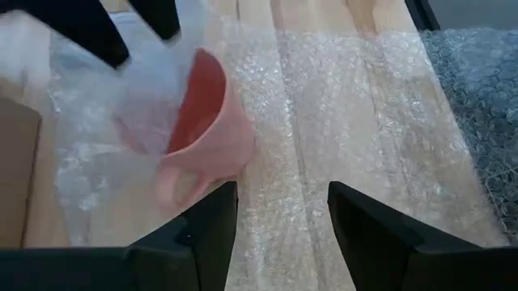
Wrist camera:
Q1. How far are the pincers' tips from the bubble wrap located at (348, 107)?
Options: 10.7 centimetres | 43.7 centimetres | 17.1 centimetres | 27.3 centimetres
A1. 17.1 centimetres

